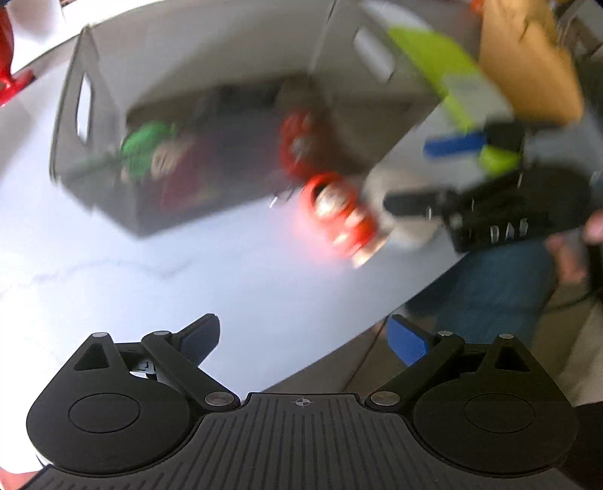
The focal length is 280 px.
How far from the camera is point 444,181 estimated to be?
349 mm

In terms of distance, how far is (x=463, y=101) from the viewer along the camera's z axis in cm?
39.6

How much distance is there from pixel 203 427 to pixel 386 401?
1.65 inches

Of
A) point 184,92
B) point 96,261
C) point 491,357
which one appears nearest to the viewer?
point 491,357

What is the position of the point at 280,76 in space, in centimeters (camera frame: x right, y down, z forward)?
(-3.1, -24.4, 33.6)

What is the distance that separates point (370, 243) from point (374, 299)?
0.223 feet

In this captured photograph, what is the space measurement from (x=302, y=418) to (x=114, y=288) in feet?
0.86

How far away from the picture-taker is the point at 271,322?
10.32 inches

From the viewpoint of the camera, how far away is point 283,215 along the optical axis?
0.29 metres

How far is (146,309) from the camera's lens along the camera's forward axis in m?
0.24

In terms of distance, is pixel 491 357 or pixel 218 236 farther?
pixel 218 236

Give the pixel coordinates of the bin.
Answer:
(225, 49)

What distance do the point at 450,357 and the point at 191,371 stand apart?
0.08 metres

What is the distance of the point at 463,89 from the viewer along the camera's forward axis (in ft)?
1.35

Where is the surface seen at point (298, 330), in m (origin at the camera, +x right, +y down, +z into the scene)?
(-0.004, 0.076, 0.265)

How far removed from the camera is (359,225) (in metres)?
0.25

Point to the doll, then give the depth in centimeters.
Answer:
(335, 210), 25.0 centimeters

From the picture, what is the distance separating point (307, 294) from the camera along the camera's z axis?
276mm

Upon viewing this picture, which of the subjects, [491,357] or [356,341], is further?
[356,341]
